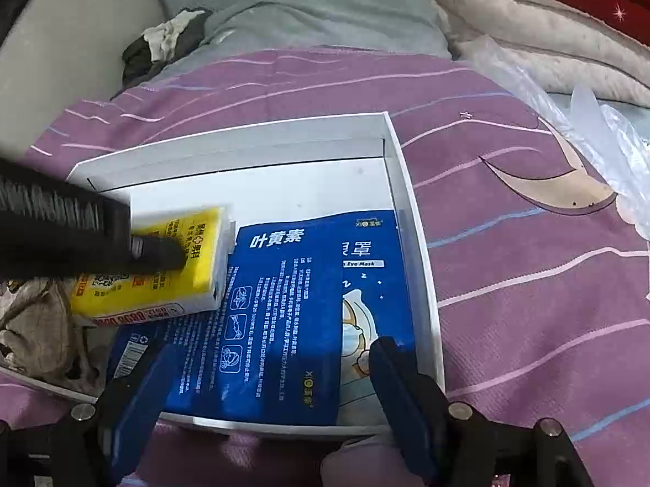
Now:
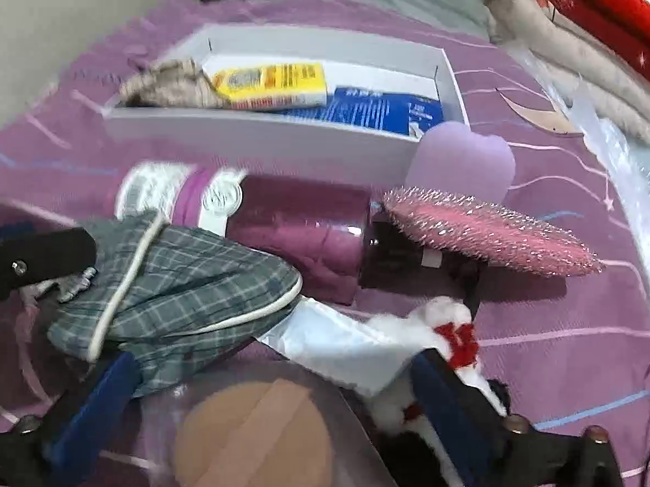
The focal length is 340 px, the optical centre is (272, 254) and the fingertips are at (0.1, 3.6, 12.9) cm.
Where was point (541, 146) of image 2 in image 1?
[563, 265]
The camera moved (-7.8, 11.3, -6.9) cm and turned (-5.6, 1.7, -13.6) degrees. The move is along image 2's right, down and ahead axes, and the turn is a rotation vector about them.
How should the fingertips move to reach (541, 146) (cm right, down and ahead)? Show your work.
Match in image 1: (563, 265)
Lens distortion: too large to triangulate
Estimated depth ≈ 20.0 cm
Right of the camera ≈ 21.9 cm
Down from the camera ≈ -8.7 cm
Offset = (right, down, depth) - fingertips = (21.9, -8.7, 20.0) - (0.1, 3.6, 12.9) = (21.8, -12.3, 7.1) cm
Between the fingers? no
